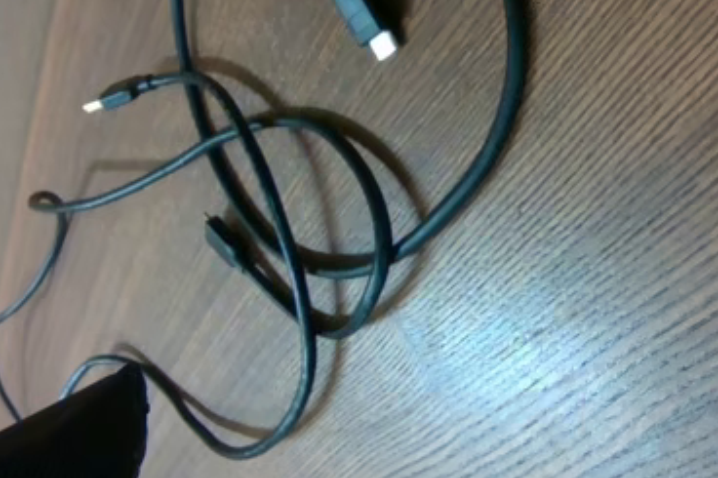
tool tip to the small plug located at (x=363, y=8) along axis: 5 in
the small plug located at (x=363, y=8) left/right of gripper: Left
